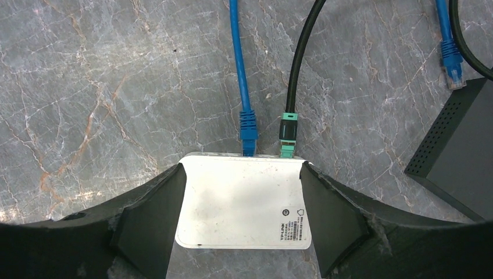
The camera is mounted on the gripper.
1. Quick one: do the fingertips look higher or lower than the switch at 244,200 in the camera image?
higher
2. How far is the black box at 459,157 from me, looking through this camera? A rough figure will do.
~8 inches
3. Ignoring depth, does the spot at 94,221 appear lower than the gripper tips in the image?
yes
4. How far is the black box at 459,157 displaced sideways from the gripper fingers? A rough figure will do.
7 inches to the right
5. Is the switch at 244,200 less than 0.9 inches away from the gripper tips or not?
no
